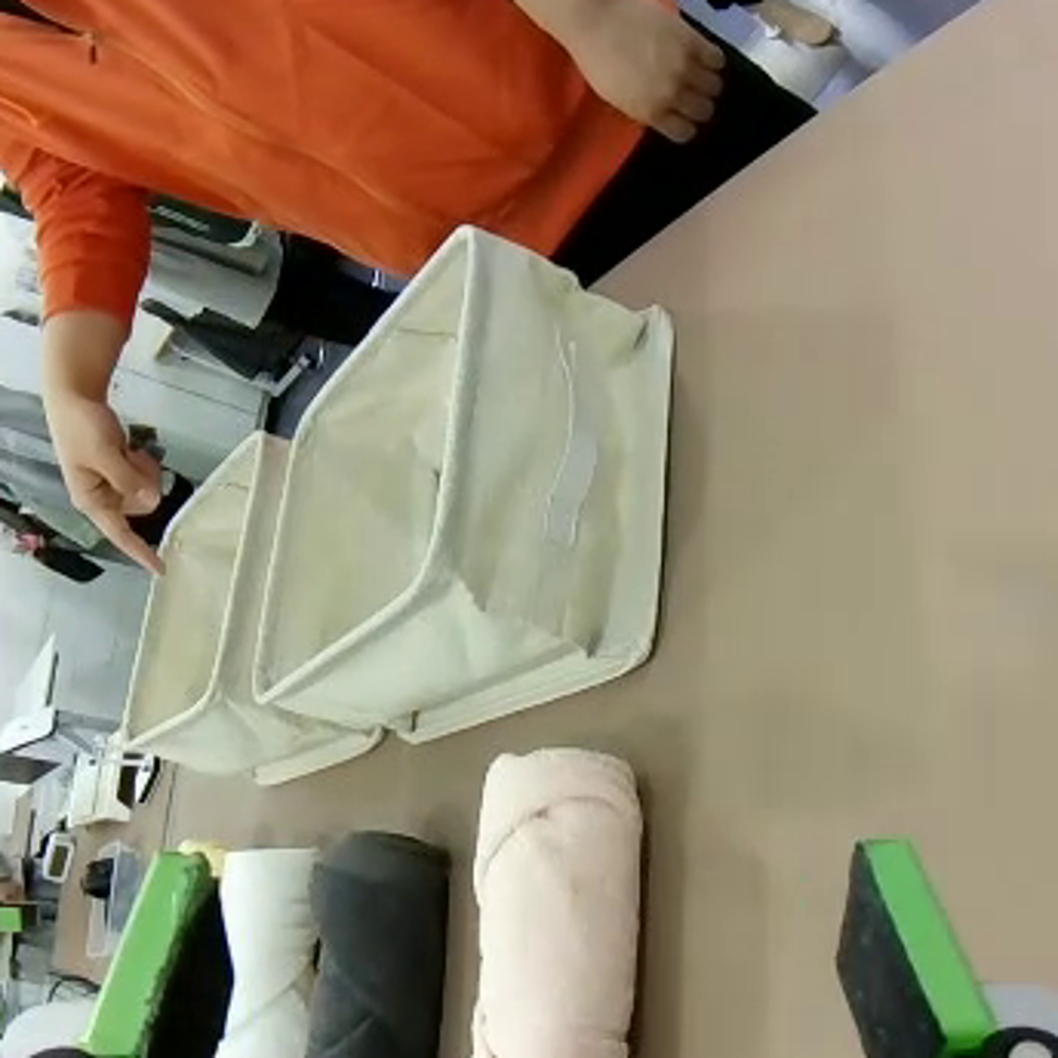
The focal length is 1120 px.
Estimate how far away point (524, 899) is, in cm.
48.5
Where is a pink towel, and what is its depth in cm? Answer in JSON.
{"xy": [555, 979], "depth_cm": 46.7}
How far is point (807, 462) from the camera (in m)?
0.501
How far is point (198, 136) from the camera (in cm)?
74.1
